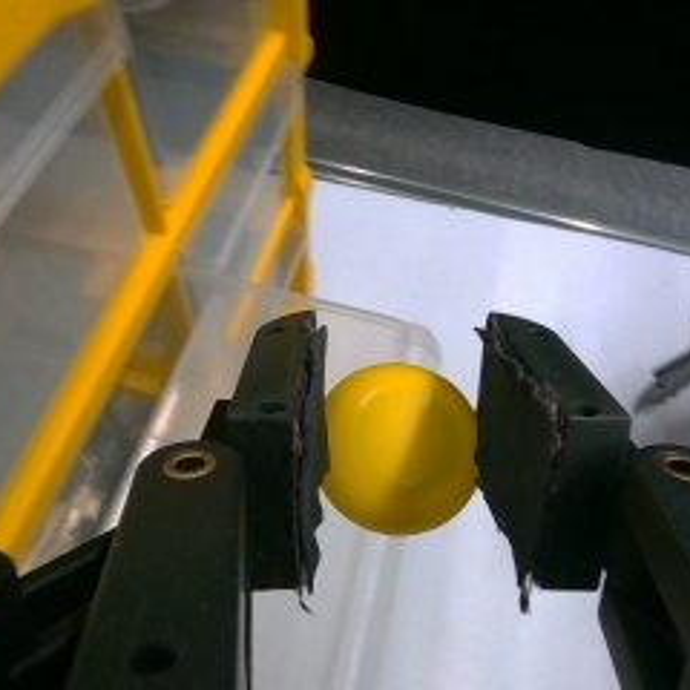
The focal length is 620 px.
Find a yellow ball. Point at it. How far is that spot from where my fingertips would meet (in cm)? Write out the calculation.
Where the fingertips would meet: at (398, 381), depth ~ 11.2 cm
Yellow ball: at (398, 412), depth ~ 9.8 cm
Forward = object depth - fingertip depth = 9.8 - 11.2 = -1.4 cm
Right of the fingertips ~ -0.1 cm
Down from the fingertips ~ 0.4 cm
Straight-line distance = sqrt(forward**2 + right**2 + down**2) = sqrt((-1.4)**2 + (-0.1)**2 + 0.4**2) = 1.5 cm
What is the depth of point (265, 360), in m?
0.088
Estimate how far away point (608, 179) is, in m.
1.320
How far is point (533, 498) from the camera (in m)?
0.078
